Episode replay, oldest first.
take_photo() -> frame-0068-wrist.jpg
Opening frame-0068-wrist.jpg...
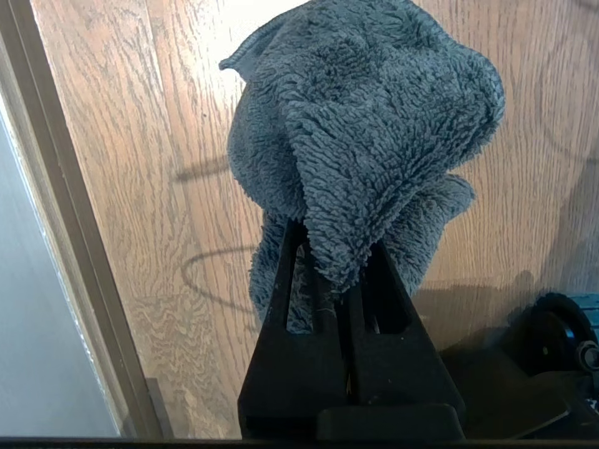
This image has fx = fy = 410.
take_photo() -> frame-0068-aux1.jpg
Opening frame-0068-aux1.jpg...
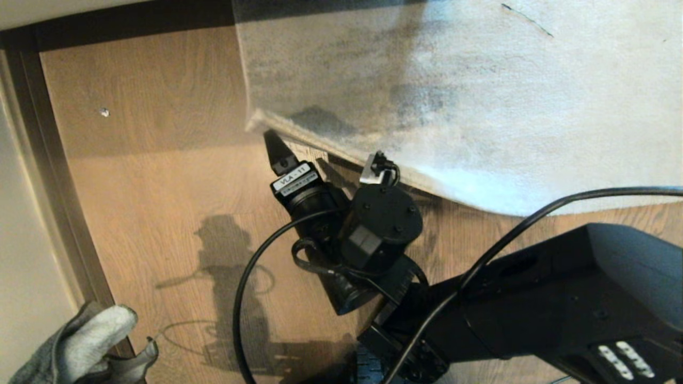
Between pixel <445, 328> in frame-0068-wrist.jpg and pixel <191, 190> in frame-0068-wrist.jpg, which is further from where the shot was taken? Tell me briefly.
Pixel <445, 328> in frame-0068-wrist.jpg, I'd say.
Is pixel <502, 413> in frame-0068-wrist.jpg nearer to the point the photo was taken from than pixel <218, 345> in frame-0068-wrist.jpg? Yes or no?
yes
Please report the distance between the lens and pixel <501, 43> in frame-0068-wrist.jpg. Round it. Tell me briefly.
The depth is 42cm.
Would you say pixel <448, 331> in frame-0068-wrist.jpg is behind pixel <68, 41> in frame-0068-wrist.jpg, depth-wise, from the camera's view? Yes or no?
yes
